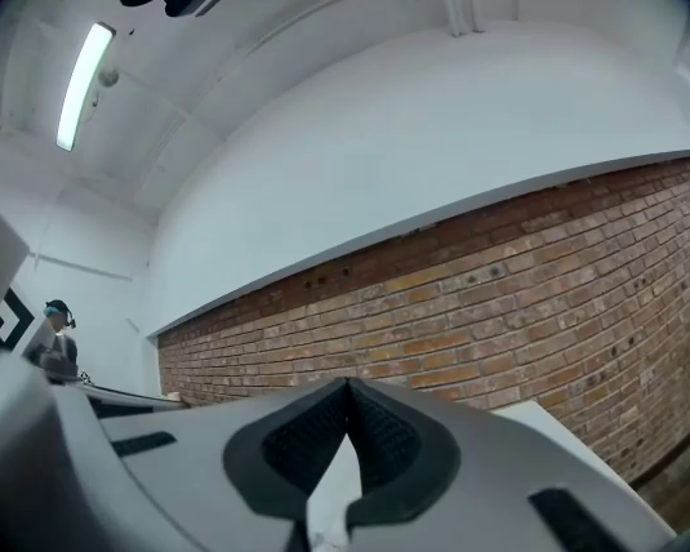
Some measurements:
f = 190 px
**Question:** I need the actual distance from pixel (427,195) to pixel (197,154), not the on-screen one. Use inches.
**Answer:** Best guess: 96.2 inches.

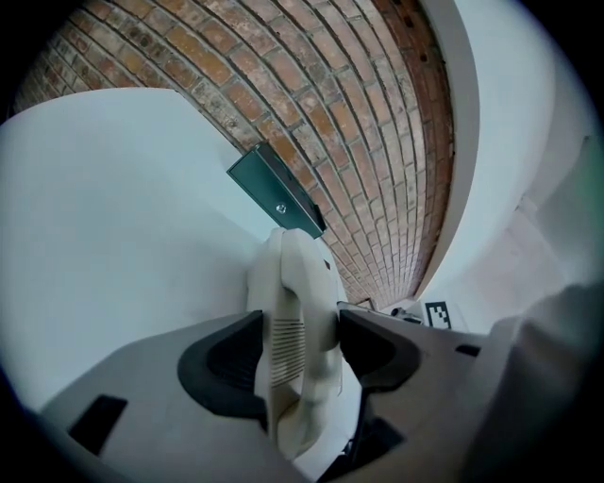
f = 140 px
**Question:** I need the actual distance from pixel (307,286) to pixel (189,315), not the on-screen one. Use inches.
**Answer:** Best guess: 3.9 inches.

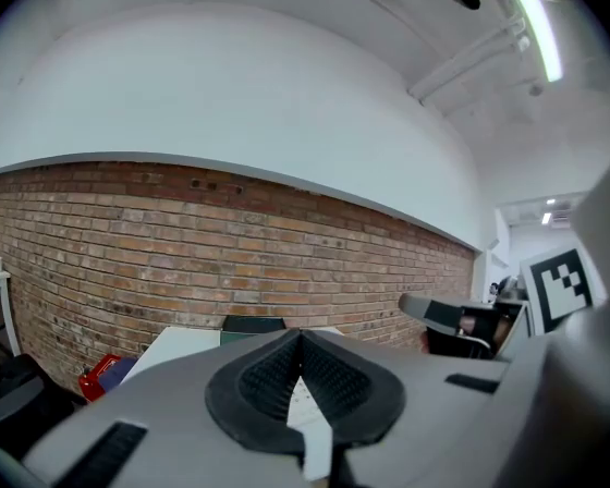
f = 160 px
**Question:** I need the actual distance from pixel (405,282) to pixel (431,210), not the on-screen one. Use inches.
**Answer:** Best guess: 22.4 inches.

